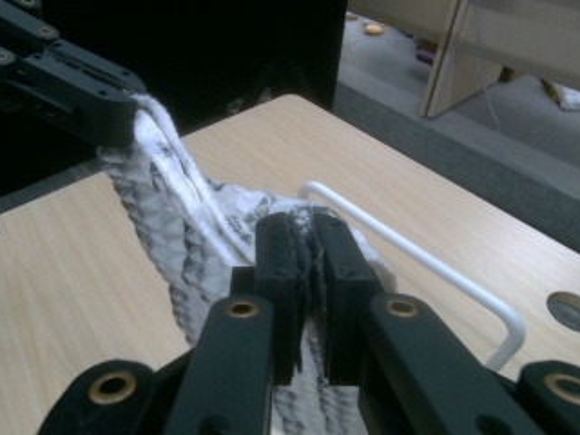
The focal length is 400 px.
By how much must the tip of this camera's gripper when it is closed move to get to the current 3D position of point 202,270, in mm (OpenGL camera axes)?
(-37, -16, -52)

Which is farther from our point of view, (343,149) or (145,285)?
(343,149)

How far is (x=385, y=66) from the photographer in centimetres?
226.5

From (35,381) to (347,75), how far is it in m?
2.134

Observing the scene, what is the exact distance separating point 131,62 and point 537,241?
1.178 meters

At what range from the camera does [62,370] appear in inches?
14.36

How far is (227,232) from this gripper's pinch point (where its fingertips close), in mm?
61

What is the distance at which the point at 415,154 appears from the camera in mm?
1681

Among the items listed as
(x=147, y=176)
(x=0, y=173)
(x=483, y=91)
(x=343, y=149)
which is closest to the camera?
(x=147, y=176)

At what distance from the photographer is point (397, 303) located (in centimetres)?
7.6

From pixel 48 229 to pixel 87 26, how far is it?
816 millimetres

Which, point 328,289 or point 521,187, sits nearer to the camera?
point 328,289

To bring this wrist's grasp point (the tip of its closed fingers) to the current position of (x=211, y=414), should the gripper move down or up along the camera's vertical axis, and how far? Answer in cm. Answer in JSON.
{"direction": "down", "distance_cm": 1.8}

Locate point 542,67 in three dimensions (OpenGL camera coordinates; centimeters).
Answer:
(91.1, 54.2, -149.0)

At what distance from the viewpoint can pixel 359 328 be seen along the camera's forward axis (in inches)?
3.13

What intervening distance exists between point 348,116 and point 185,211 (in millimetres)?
1818

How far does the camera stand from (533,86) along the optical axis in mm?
2112

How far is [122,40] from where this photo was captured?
113.5cm

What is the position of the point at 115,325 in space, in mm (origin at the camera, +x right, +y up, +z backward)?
(-184, -113, -400)

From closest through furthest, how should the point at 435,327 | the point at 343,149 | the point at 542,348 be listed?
1. the point at 435,327
2. the point at 542,348
3. the point at 343,149

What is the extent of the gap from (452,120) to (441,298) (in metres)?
1.627

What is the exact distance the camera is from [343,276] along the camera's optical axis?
0.265 feet

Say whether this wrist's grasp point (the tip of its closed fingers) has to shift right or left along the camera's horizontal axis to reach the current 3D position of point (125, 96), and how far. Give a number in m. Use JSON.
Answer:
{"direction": "left", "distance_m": 0.060}

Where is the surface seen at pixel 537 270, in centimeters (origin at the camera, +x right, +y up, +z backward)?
(27.8, -6.0, -46.4)

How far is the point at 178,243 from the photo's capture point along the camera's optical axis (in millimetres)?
168

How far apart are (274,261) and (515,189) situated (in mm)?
1676

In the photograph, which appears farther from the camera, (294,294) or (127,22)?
(127,22)
